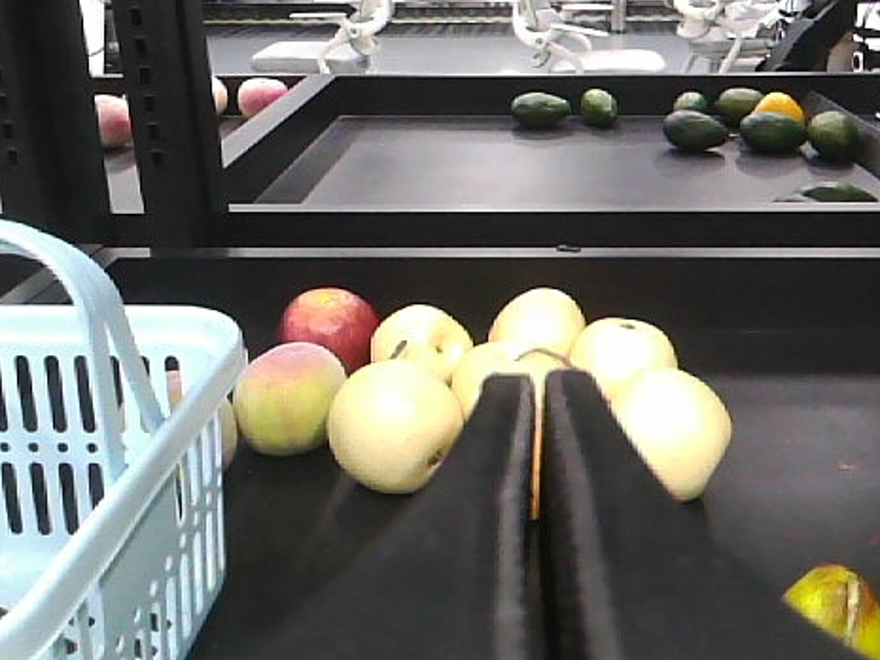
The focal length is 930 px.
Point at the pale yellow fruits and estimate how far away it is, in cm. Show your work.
Position in the image: (394, 426)
Opposite edges: (354, 478), (427, 372)
Apparent span = sqrt((427 - 354)^2 + (478 - 372)^2) = 129 px
Actual span ≈ 7.8 cm
Depth = focal length * actual span / apparent span = 930 * 7.8 / 129 = 56.2 cm
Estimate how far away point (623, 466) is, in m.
0.092
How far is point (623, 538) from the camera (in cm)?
7.9
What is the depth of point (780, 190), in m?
1.199
